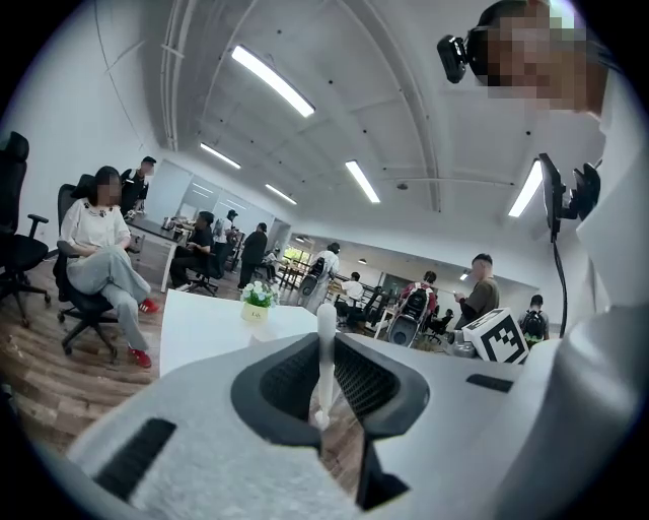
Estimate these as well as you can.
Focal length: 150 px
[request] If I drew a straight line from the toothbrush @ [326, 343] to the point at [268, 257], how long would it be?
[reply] 4.96 meters
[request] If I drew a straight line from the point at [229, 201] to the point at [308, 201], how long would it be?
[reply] 2.84 meters
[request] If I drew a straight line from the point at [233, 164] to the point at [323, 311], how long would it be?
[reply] 4.77 meters
